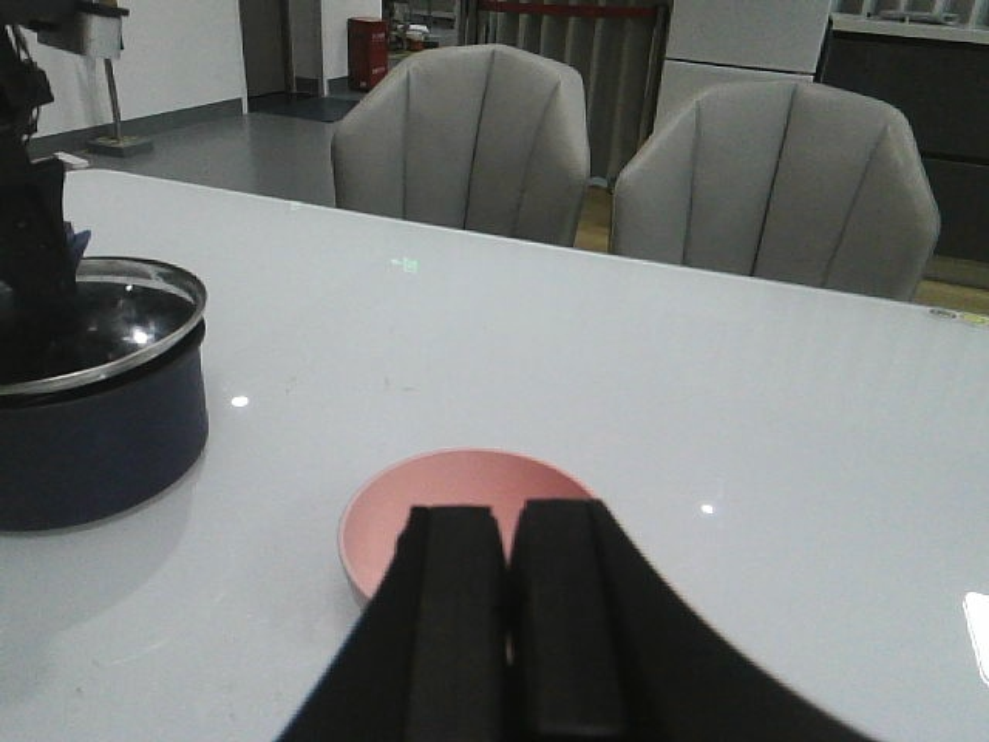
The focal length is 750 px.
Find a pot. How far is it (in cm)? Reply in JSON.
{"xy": [104, 424], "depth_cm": 41.8}
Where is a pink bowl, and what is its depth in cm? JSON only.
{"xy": [499, 479], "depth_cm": 43.6}
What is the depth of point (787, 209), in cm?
123.7
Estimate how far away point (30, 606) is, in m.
0.388
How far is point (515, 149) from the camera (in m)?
1.349
